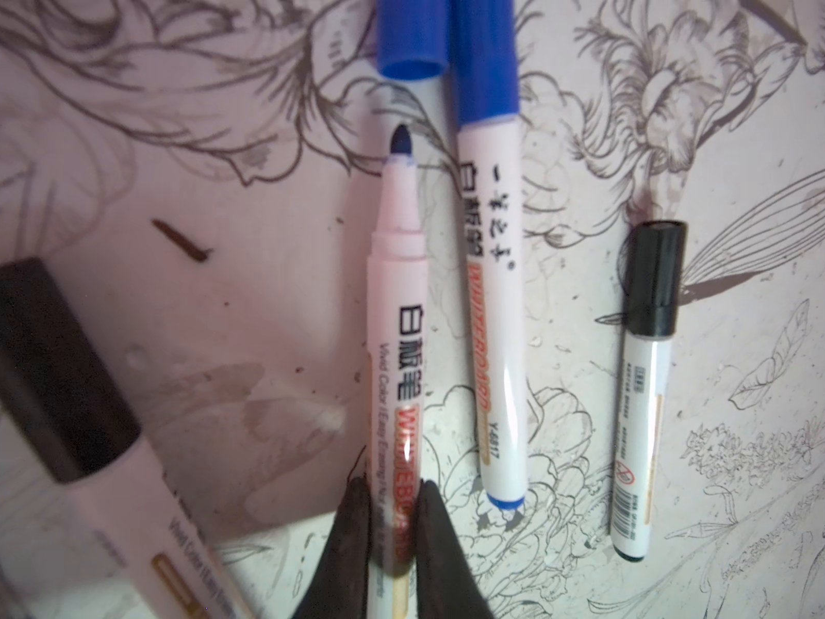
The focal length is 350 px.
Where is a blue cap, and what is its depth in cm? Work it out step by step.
Pixel: (412, 22)
Edge pixels: (377, 40), (448, 40)
Size in the image = 448 - 377 = 71 px
True size: about 1.3 cm
Depth = focal length * true size / size in the image = 350 * 1.3 / 71 = 6.4 cm
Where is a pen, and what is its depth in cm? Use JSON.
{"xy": [659, 237], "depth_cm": 10.5}
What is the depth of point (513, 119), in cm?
7.3
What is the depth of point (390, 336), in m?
0.075
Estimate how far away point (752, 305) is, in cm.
15.9
